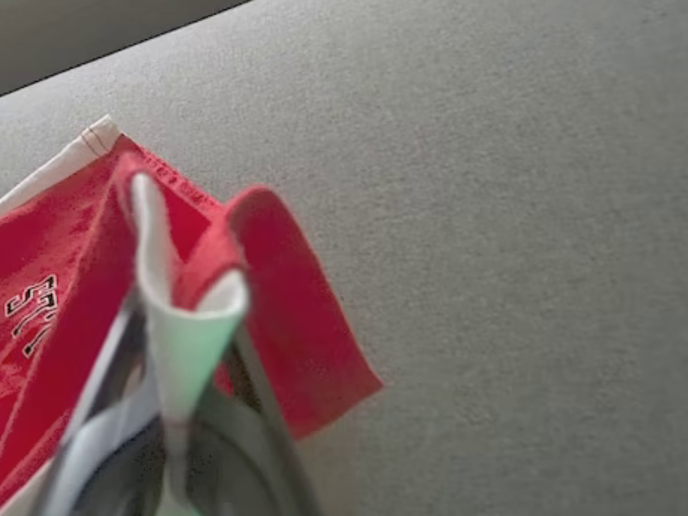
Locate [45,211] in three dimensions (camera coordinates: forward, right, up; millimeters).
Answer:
(310, -130, 19)

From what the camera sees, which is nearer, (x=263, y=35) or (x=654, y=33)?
(x=654, y=33)

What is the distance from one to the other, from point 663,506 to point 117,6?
1.576 feet

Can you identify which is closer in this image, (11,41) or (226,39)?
(226,39)

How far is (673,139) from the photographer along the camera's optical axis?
0.288 m

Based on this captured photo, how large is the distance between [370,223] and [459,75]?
8.3 cm

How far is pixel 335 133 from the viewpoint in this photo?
0.325m

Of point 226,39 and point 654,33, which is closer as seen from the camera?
point 654,33

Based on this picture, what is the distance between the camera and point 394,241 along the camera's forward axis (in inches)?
11.33

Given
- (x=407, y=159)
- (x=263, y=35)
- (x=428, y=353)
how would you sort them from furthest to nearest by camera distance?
(x=263, y=35) → (x=407, y=159) → (x=428, y=353)

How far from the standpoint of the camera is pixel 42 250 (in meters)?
0.296

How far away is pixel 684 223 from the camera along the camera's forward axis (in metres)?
0.270

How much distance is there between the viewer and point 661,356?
24.9 centimetres

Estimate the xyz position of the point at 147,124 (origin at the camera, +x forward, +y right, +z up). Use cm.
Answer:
(36.3, -9.8, 6.7)

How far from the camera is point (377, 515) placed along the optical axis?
0.789ft

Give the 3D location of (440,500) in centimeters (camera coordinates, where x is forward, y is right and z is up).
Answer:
(23.9, 2.7, -7.0)

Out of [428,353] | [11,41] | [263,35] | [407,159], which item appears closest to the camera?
[428,353]

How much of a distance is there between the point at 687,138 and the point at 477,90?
0.250 ft

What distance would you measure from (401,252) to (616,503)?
0.101 metres

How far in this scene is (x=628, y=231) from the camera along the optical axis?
272mm

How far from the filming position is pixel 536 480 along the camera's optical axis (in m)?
0.238

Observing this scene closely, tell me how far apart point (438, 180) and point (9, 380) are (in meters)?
0.178

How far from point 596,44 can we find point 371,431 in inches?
7.20
